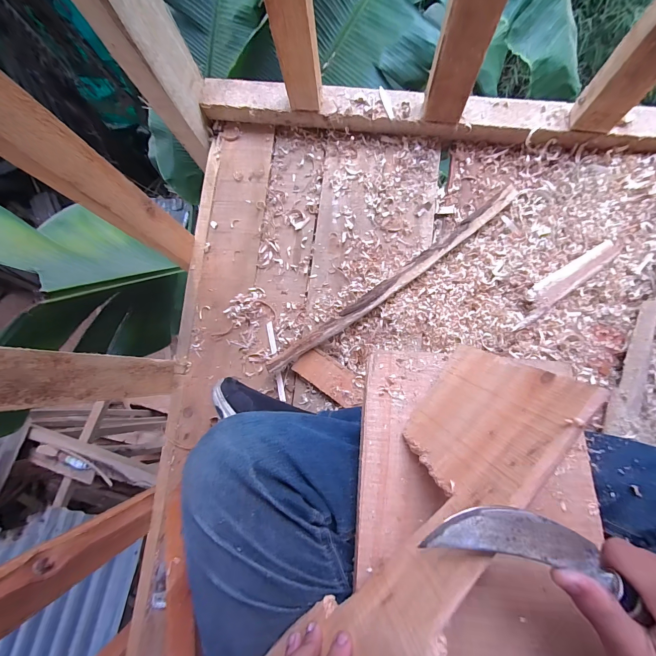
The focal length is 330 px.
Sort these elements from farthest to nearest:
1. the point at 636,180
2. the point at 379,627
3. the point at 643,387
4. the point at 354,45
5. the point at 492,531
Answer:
the point at 354,45, the point at 636,180, the point at 643,387, the point at 379,627, the point at 492,531

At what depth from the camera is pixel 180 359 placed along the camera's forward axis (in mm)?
495

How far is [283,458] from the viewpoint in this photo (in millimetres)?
284

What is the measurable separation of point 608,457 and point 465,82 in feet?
1.477

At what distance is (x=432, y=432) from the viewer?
0.268 metres

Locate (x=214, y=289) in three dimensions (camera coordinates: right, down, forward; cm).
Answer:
(-17.6, -6.0, 50.5)

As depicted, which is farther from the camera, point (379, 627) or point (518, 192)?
point (518, 192)

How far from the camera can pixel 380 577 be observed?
0.760 feet

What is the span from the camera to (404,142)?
50.3 cm

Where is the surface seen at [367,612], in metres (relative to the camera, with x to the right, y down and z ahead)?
(0.027, 0.196, 0.224)

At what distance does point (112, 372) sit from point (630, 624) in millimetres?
469

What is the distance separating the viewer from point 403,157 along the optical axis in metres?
0.501

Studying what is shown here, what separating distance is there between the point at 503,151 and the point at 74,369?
62.3 centimetres

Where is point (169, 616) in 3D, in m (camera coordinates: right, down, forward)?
(-0.206, 0.377, 0.425)

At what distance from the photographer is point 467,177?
0.498 m

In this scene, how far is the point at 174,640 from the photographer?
0.422 metres

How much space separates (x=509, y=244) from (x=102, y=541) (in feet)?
2.176

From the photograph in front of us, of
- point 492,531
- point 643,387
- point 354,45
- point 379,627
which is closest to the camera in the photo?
point 492,531

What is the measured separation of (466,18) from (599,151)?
289 millimetres

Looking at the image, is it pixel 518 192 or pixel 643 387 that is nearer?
pixel 643 387

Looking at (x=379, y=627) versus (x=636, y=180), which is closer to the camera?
(x=379, y=627)

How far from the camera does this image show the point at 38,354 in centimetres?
29.0

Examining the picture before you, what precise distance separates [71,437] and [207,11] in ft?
5.549
